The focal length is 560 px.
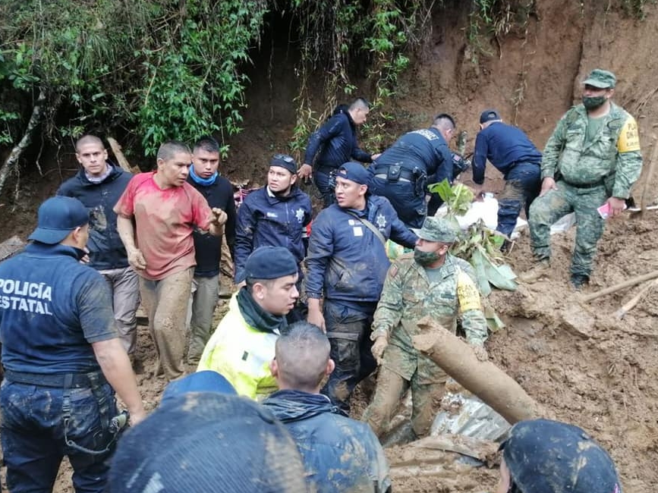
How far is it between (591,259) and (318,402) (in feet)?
14.3

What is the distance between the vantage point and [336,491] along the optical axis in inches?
85.2

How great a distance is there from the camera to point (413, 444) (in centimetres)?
425

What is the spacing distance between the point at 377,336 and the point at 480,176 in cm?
367

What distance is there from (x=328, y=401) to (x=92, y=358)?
4.89 feet

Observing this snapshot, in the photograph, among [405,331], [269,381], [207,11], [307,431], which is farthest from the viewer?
[207,11]

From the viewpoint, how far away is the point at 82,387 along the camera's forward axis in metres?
3.07

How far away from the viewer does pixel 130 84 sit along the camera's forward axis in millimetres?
7675

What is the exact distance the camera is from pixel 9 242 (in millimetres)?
6674

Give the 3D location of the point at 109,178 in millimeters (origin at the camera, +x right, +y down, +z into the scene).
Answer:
(-1957, -607, 5038)

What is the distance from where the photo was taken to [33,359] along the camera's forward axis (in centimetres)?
301

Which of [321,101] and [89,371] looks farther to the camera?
[321,101]

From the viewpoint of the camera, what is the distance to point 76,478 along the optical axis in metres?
3.24

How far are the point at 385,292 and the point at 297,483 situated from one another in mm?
3297

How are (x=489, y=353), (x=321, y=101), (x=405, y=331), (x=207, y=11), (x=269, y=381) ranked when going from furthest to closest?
1. (x=321, y=101)
2. (x=207, y=11)
3. (x=489, y=353)
4. (x=405, y=331)
5. (x=269, y=381)

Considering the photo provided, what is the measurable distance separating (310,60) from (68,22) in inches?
135

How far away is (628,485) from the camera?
3.80 metres

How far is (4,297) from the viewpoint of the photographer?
2.97 metres

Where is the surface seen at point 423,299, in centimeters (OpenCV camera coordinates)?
(71, 40, 421)

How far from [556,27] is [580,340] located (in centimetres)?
656

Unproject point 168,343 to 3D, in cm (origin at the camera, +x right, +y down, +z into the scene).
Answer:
(-142, 86, 499)

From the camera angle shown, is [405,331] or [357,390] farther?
[357,390]
